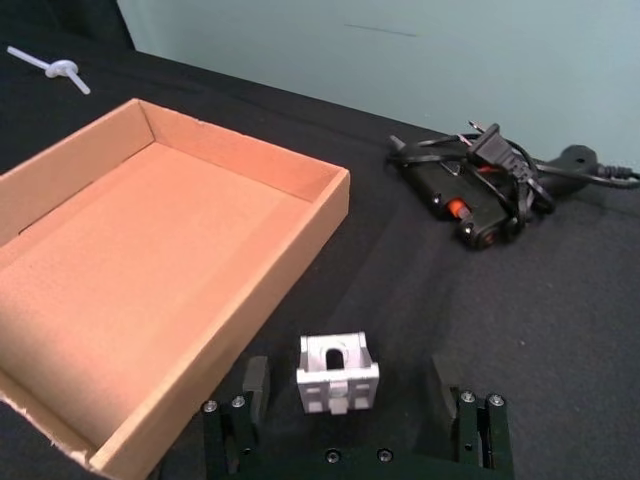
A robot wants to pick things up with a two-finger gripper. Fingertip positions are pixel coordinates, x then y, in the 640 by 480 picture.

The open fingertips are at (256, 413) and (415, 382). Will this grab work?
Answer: Yes

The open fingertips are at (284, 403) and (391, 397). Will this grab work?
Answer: Yes

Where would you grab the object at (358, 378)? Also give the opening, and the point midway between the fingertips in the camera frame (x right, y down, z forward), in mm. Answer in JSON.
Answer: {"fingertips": [[255, 421], [416, 379]], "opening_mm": 80, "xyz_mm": [9, 76, 188]}

